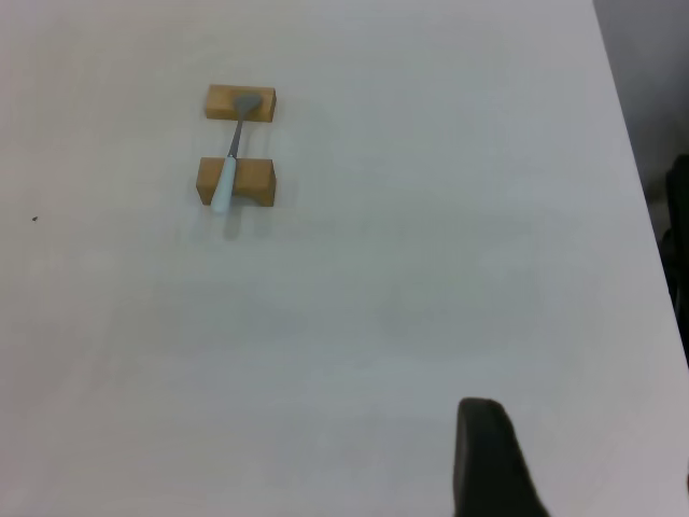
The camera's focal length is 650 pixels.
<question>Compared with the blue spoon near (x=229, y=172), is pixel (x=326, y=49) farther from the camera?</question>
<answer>Yes</answer>
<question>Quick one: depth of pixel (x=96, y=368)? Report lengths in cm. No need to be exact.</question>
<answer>I'd say 49 cm.</answer>
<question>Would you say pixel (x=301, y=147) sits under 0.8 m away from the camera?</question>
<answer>Yes</answer>
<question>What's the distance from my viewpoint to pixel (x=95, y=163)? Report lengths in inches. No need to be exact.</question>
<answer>The depth is 23 in.</answer>
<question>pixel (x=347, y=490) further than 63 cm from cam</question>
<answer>No</answer>
